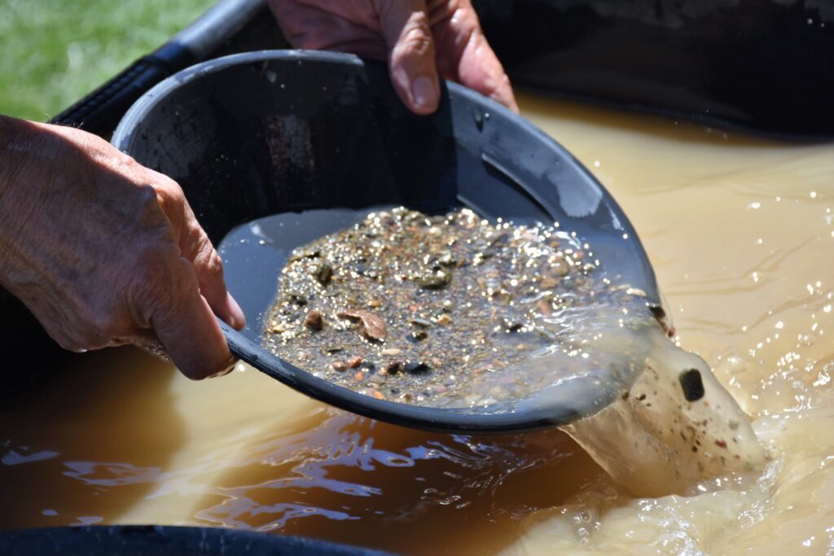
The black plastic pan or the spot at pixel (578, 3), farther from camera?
the spot at pixel (578, 3)

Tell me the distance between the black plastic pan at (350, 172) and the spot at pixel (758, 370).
278 mm

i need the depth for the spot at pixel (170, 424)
853 mm

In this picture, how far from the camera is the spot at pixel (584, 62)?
1137 mm

